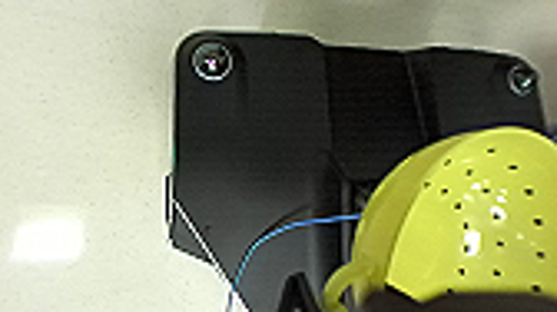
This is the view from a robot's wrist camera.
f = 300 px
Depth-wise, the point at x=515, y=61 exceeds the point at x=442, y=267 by 39 centimetres.
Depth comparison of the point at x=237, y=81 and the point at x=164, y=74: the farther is the point at x=164, y=74.
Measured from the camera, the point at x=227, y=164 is 43 centimetres away.
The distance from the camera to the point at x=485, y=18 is 91 centimetres.
